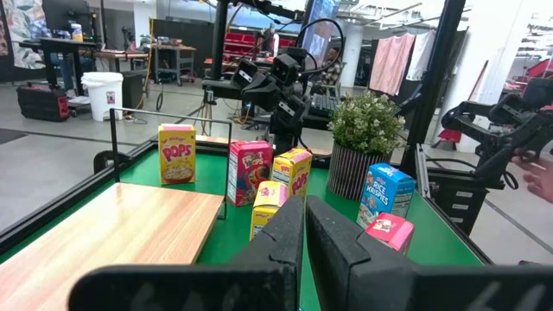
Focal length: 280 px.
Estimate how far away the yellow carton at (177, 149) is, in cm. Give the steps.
True size ≈ 12.7 cm
Opposite edges: (177, 124), (177, 182)
Size in pixels = 182 - 124 = 58 px
Depth = focal length * true size / size in pixels = 280 * 12.7 / 58 = 61.3 cm
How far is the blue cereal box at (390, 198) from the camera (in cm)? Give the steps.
True size ≈ 8.0 cm
Opposite edges: (363, 193), (410, 203)
Size in pixels = sqrt((410 - 363)^2 + (203 - 193)^2) = 48 px
Depth = focal length * true size / size in pixels = 280 * 8.0 / 48 = 46.7 cm
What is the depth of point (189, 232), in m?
0.391
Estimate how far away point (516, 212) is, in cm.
266.0
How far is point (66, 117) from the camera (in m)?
3.600
